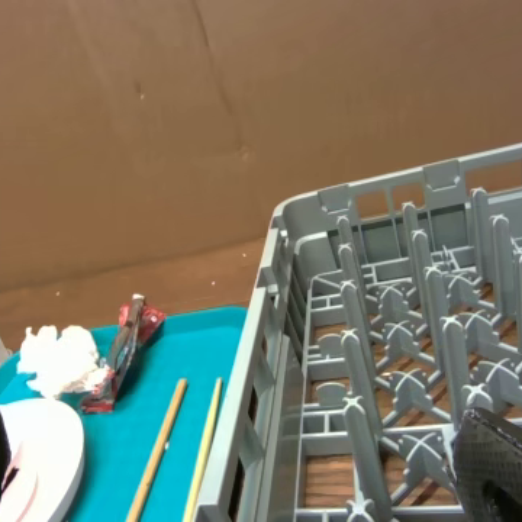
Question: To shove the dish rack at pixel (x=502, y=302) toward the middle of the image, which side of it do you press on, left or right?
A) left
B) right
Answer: B) right

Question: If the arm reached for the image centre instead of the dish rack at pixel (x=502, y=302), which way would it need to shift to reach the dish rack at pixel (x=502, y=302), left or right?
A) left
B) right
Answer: B) right

